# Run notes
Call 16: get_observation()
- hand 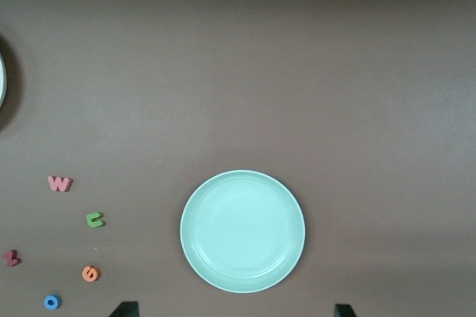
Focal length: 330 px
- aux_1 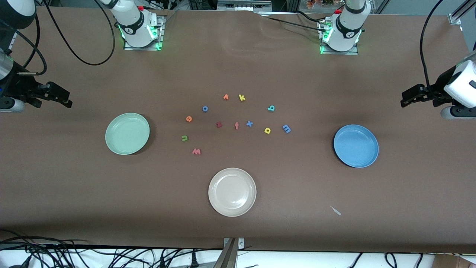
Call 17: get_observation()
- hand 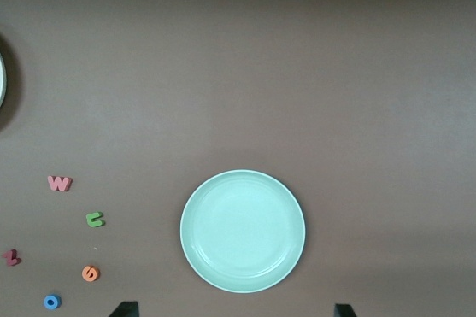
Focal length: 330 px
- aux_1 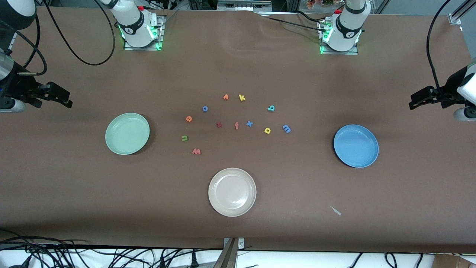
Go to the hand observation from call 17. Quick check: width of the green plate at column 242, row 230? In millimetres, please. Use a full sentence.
For the green plate at column 242, row 230, the width is 200 millimeters.
